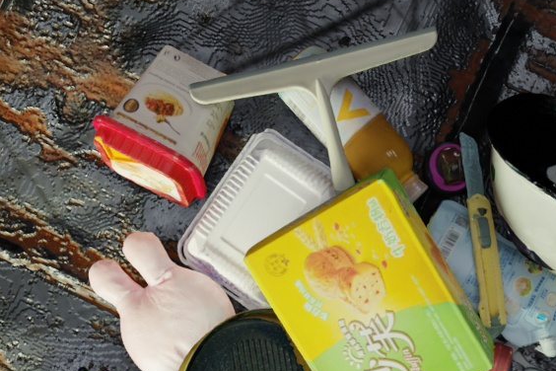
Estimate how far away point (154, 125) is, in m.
0.86
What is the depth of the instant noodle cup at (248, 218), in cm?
94.1
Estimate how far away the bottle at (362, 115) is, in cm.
93.6
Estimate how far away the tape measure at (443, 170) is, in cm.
95.0
